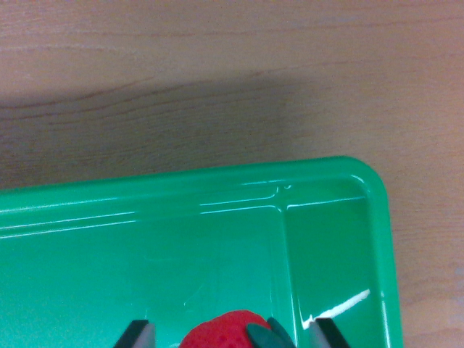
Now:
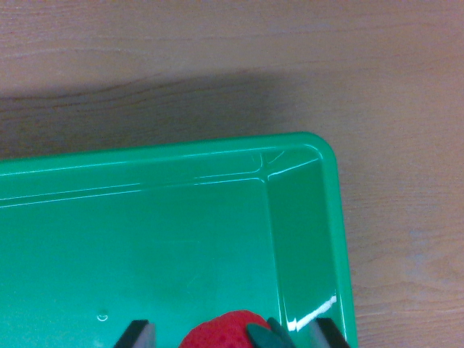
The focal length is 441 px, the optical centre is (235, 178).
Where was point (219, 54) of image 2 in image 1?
[226, 53]
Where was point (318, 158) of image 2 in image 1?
[364, 194]
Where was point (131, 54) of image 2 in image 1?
[117, 53]
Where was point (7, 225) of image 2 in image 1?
out of view
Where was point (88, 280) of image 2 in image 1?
[63, 333]
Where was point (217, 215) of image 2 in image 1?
[223, 251]
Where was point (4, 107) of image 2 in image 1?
out of view
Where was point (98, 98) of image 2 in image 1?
[76, 108]
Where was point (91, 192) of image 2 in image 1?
[67, 225]
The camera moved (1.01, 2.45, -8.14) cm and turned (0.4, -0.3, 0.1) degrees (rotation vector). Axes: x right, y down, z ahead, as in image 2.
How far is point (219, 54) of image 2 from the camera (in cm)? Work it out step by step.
In image 1: (226, 53)
Lens distortion: small
With the camera's turn undone = (226, 53) rotated by (-0.4, 0.3, -0.1) degrees = (228, 56)
Parallax in x = 228 - 219 = 9 px, too small to triangulate
Depth by eye ≈ 43.6 cm
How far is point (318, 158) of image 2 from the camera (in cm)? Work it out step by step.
In image 1: (364, 194)
Lens distortion: small
With the camera's turn undone = (364, 194) rotated by (-0.4, 0.3, -0.1) degrees = (367, 197)
Parallax in x = 367 - 318 = 49 px
Pixels from centre = 367 - 235 = 132 px
Depth = (focal length * move right - pixels from centre * move ahead) / parallax = (441 * 1.01 - 132 * (-8.14)) / 49 = (445.41 - (-1074.48)) / 49 = 1519.89 / 49 = 31.0 cm
